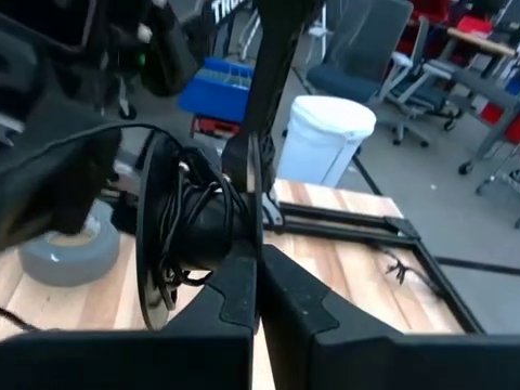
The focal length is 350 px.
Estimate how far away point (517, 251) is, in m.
2.287
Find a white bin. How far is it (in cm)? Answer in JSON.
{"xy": [332, 124], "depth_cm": 167.3}
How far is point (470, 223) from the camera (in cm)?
244.8
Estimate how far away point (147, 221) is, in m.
0.114
